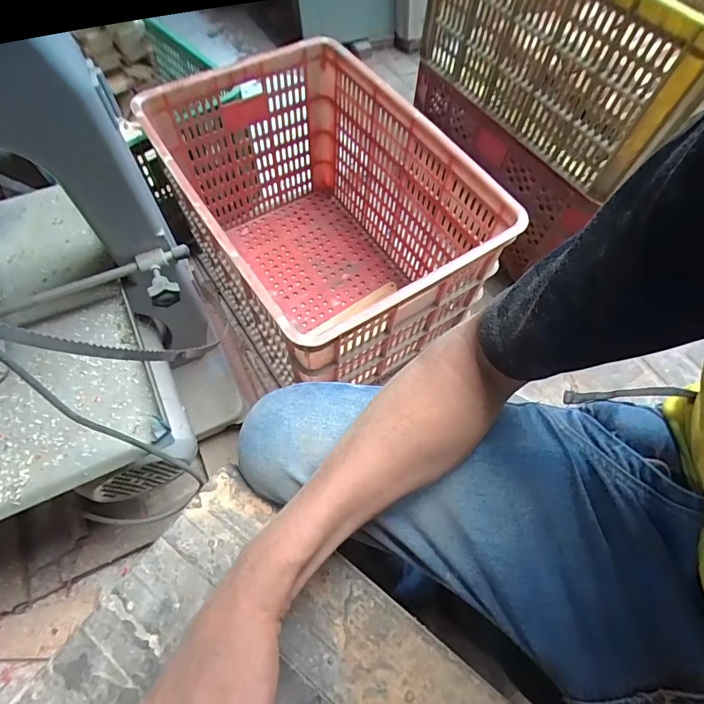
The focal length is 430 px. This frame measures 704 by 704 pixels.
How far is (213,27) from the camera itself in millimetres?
1703

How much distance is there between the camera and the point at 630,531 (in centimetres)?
32.7

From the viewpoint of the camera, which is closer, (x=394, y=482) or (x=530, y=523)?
(x=394, y=482)

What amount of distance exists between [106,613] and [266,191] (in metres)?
0.994

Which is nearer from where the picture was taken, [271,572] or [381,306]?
[271,572]

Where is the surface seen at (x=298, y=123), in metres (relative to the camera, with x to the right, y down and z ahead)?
(-0.131, -0.556, 1.036)

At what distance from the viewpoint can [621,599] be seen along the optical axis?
318 mm

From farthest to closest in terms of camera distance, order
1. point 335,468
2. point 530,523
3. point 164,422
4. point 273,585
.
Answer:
1. point 164,422
2. point 530,523
3. point 335,468
4. point 273,585

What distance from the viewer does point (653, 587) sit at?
31.3 cm

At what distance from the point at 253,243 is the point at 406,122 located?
48.5 centimetres

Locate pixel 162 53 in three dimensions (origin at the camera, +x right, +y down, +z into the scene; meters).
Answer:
(-0.504, -0.793, 1.132)

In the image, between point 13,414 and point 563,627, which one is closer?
point 563,627

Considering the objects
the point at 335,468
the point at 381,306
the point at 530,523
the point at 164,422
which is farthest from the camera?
the point at 381,306

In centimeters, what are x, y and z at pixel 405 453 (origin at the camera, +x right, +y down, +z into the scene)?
(3.9, 7.3, 30.9)

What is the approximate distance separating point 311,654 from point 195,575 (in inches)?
4.59

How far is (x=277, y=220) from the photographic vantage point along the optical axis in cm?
113.0

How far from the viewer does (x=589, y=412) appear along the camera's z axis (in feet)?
1.316

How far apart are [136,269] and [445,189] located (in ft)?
1.765

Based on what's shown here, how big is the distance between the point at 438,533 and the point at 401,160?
29.38 inches

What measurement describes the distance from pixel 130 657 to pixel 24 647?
0.536 m

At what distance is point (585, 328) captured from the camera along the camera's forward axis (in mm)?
259

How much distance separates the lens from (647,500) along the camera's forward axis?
33.2 centimetres

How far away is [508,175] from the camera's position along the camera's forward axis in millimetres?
940
